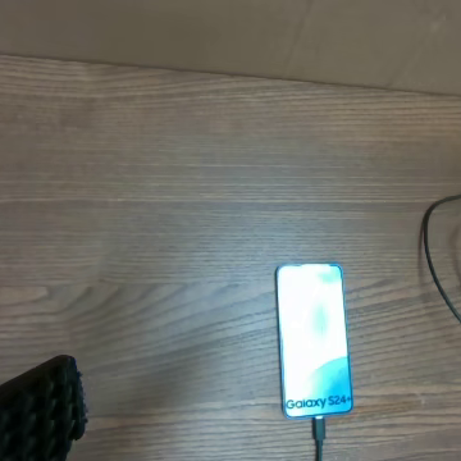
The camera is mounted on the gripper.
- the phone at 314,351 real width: 7 centimetres
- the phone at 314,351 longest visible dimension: 16 centimetres
